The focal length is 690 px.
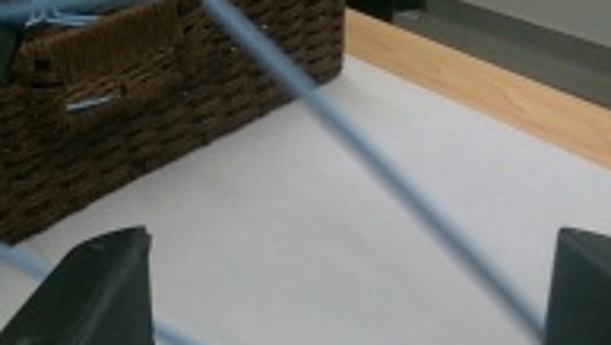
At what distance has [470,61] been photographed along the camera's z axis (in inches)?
23.59

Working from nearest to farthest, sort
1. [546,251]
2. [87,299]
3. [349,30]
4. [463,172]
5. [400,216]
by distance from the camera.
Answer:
[87,299] → [546,251] → [400,216] → [463,172] → [349,30]

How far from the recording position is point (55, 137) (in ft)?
1.271

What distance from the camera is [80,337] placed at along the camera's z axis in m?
0.070

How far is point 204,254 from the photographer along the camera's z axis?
38.6 cm

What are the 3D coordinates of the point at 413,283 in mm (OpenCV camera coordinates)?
(57, 60, 366)

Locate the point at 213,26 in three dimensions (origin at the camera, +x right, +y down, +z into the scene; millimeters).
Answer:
(-57, -89, 434)

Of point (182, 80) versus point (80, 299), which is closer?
point (80, 299)

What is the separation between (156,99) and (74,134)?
0.057 meters

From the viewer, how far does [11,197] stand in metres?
0.381

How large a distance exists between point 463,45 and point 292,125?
143.9 cm

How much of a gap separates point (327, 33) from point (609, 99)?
1.356 m

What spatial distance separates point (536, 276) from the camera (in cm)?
36.7

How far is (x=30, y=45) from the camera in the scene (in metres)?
0.351

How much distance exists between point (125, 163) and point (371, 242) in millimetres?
161

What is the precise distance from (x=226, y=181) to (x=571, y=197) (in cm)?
21.2

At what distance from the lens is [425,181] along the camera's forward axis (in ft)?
1.432

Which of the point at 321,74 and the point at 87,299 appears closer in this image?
the point at 87,299

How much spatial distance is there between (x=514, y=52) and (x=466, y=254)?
155.9 centimetres

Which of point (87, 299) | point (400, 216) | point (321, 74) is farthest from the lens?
point (321, 74)

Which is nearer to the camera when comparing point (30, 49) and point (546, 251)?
point (30, 49)

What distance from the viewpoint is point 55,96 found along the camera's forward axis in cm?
36.9

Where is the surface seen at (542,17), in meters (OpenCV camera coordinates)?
(0.600, -0.388, 1.805)
